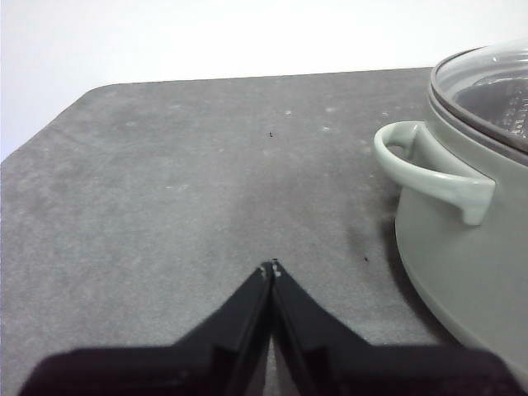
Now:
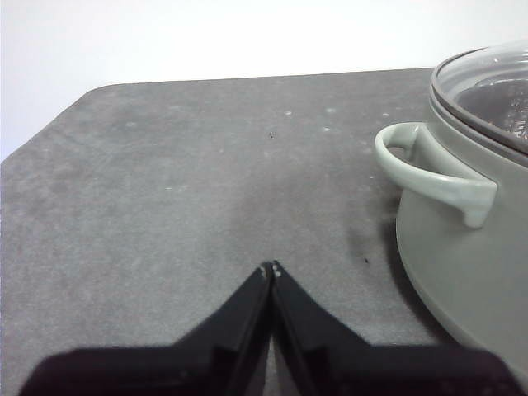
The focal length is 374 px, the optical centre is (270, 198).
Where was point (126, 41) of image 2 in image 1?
[126, 41]
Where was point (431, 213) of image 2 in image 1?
[431, 211]
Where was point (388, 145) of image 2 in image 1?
[388, 144]
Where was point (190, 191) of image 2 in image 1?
[191, 190]
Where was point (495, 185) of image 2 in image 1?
[493, 182]
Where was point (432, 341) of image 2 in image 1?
[432, 339]
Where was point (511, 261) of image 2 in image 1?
[509, 259]
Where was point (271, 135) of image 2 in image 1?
[270, 135]
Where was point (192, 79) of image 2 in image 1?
[192, 79]
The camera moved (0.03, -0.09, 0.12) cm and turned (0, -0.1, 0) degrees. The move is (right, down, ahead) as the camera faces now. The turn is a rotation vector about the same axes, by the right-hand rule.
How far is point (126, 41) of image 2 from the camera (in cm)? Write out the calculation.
Match in image 1: (126, 41)
Lens distortion: small
With the camera's turn undone = (126, 41) rotated by (0, 0.1, 0) degrees = (127, 41)
Disparity in x = 127 - 126 = 1 px, too small to triangulate
Depth by eye ≈ 70.7 cm
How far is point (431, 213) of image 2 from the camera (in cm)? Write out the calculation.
Match in image 1: (431, 211)
Lens distortion: small
With the camera's turn undone = (431, 211) rotated by (0, 0.1, 0) degrees = (432, 211)
Disparity in y = 211 - 213 = -2 px, too small to triangulate
Depth by eye ≈ 21.4 cm
